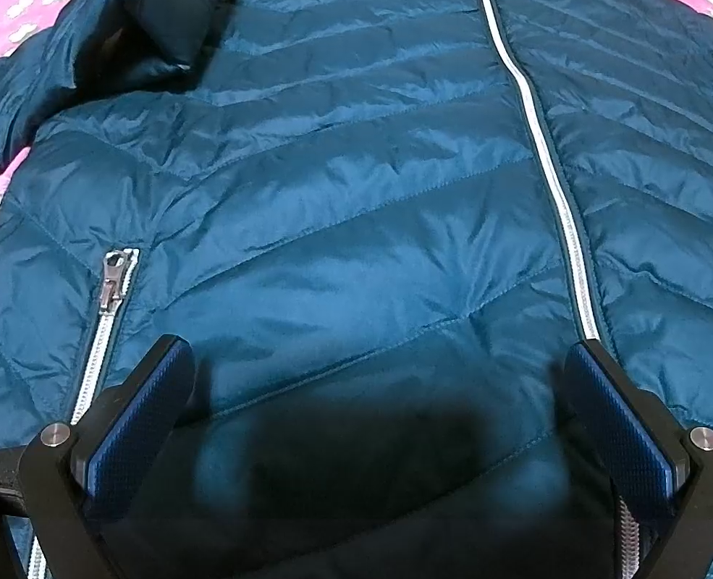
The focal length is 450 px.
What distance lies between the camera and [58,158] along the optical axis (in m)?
0.164

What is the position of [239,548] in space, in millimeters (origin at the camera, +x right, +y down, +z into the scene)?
(-30, 67, 98)

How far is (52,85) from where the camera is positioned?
0.572 feet

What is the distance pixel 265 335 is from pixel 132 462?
2.33 inches

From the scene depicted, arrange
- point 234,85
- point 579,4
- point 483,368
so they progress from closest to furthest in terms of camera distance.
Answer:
1. point 483,368
2. point 234,85
3. point 579,4

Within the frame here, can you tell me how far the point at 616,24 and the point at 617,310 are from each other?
276 millimetres

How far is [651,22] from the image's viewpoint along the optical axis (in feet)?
0.888

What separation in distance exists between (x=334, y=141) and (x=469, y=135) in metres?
0.058

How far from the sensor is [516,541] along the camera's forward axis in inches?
3.81

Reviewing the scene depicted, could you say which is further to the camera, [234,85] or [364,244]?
[234,85]

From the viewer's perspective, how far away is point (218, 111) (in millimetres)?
188

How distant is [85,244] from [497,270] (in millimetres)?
153

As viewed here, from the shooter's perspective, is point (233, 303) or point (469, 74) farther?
point (469, 74)

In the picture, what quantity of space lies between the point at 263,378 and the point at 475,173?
0.359ft

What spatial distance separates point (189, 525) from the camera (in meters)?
0.101

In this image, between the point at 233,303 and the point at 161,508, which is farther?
the point at 233,303

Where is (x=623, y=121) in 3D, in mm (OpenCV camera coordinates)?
(140, -84, 190)

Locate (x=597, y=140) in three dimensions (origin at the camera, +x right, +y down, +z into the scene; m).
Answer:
(0.114, -0.068, 0.180)

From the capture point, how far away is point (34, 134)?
18.5cm

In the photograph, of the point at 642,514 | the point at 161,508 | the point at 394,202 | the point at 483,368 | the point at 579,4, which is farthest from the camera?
the point at 579,4

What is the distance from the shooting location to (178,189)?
6.43 inches

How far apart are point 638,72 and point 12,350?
36.8 centimetres

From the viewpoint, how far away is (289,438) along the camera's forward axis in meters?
0.115
